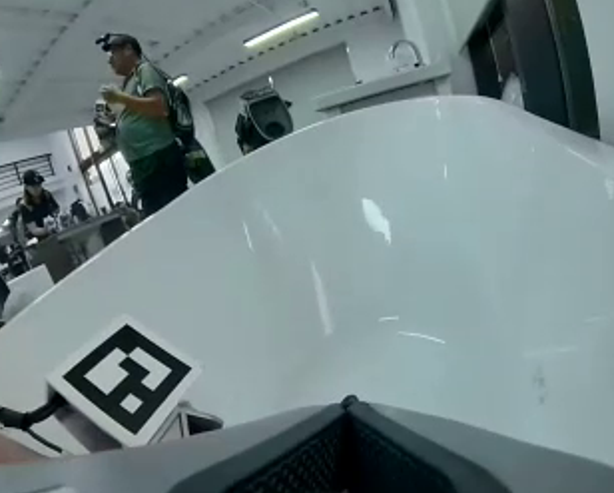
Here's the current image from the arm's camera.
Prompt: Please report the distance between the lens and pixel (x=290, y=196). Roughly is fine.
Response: 812 mm

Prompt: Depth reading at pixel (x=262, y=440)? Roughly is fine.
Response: 77 mm

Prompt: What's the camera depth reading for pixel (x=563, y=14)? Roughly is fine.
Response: 597 mm

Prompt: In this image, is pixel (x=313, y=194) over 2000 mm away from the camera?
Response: no

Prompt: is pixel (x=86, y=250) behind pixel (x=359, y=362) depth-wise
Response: yes

